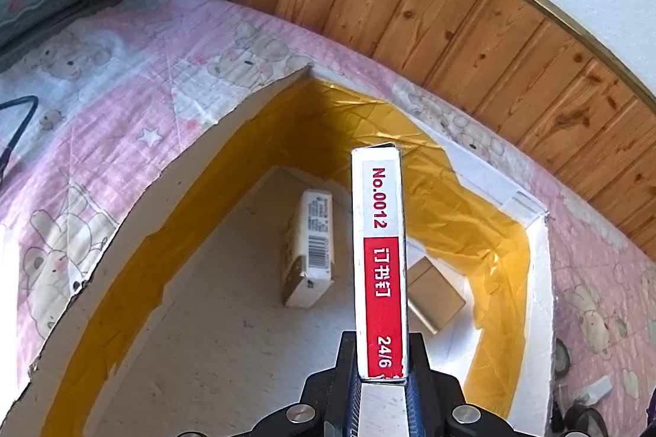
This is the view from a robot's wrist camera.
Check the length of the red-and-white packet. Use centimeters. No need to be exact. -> 7 cm
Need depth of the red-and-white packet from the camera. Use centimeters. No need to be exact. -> 10 cm
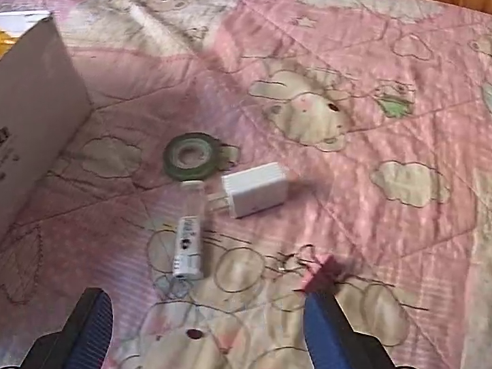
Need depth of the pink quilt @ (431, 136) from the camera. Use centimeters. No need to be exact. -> 33 cm
